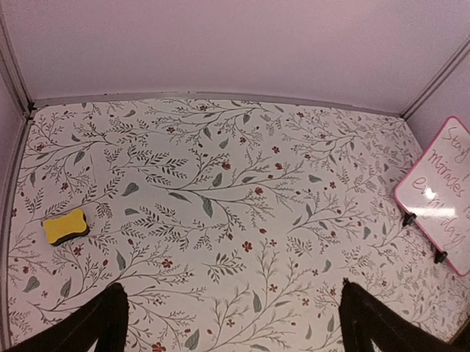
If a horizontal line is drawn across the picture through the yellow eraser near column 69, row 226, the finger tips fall below it.
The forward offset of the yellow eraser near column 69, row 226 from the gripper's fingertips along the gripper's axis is 18 centimetres.
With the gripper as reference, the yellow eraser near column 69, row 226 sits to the left.
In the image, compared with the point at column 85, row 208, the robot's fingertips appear lower.
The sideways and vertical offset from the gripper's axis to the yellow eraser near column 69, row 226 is 24 centimetres to the left and 12 centimetres down.
